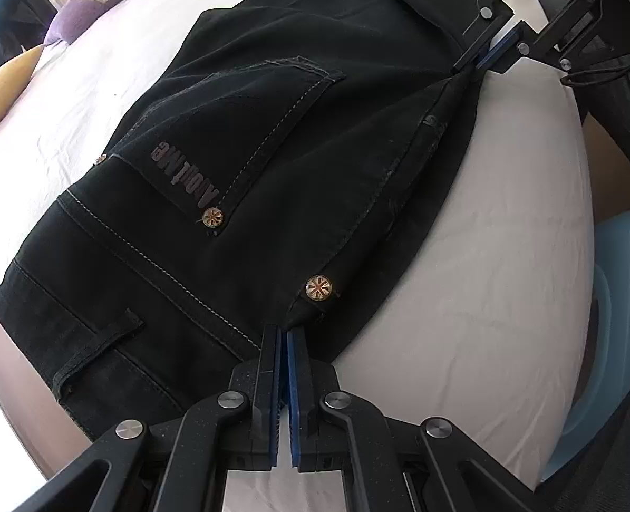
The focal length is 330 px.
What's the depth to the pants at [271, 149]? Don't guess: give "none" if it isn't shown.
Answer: 161 mm
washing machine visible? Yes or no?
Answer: no
